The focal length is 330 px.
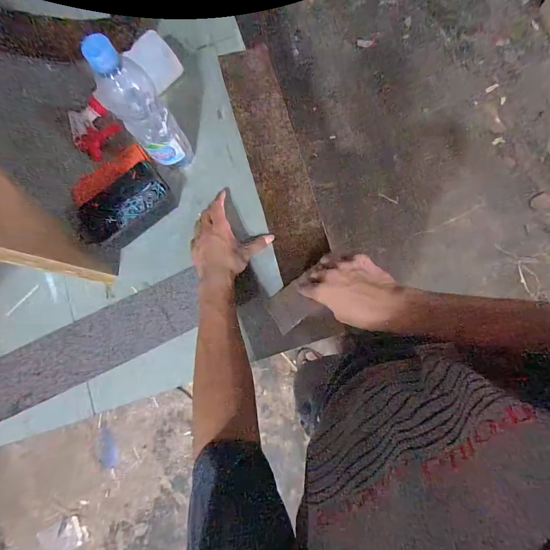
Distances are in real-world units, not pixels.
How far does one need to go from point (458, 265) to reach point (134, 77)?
4.590 ft

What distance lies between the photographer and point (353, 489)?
12.20 inches

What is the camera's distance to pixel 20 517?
51.07 inches

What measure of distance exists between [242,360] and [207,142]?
397 mm

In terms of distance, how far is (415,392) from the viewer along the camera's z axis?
35.2 cm

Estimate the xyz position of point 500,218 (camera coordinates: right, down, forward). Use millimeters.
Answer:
(952, -240, 1383)

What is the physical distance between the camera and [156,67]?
542mm

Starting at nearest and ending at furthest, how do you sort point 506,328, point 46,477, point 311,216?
point 506,328 < point 311,216 < point 46,477

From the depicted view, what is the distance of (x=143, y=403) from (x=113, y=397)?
723 millimetres

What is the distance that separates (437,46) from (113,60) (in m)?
1.730

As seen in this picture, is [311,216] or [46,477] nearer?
[311,216]

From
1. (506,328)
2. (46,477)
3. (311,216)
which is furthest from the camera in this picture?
(46,477)

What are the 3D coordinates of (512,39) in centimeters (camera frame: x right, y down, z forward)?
(110.0, -108.9, 152.1)

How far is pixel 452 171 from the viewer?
4.541 feet

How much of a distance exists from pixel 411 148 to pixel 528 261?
66.9 cm

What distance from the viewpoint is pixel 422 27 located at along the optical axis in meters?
1.617

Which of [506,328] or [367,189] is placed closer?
[506,328]

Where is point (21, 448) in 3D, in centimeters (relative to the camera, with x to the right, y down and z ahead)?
(-96.4, 66.2, 125.0)

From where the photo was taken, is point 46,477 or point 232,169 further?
point 46,477

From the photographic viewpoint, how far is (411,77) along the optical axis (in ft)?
5.004

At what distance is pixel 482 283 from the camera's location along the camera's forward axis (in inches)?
54.10

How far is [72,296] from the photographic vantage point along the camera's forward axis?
22.15 inches

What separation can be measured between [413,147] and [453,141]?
16.9 centimetres
